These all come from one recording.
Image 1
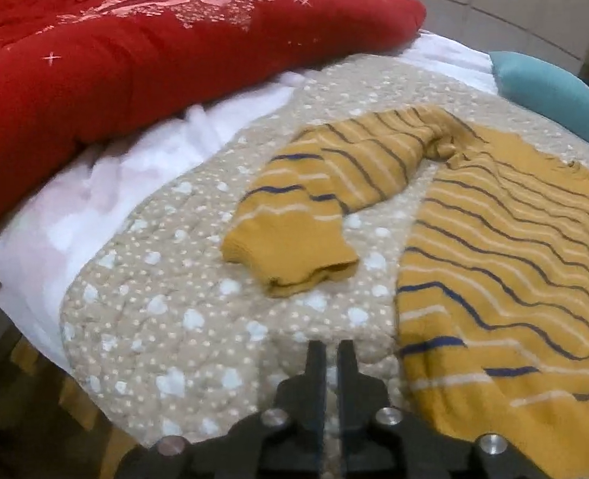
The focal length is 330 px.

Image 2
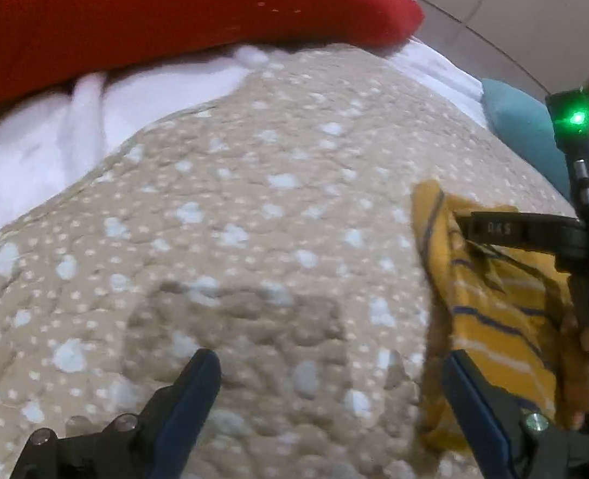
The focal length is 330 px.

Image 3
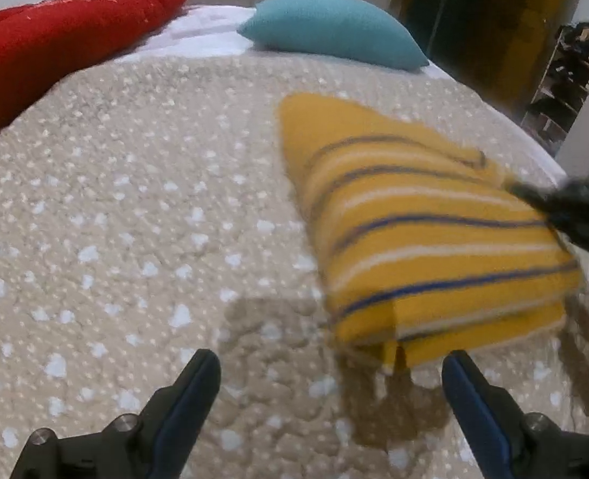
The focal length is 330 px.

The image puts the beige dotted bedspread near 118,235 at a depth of 242 mm.
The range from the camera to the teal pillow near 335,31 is 621 mm.
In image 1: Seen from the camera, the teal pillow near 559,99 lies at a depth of 606 mm.
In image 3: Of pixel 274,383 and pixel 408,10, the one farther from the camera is pixel 408,10.
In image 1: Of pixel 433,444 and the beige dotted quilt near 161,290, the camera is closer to pixel 433,444.
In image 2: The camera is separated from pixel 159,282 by 139 mm.
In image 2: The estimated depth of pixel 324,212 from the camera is 205 mm.
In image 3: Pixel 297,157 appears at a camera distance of 292 mm.
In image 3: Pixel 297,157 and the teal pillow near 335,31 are 508 mm apart.
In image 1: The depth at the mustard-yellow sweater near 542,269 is 242 mm.
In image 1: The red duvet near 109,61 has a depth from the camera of 283 mm.
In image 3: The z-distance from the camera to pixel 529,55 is 1711 mm.
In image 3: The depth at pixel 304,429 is 157 mm.
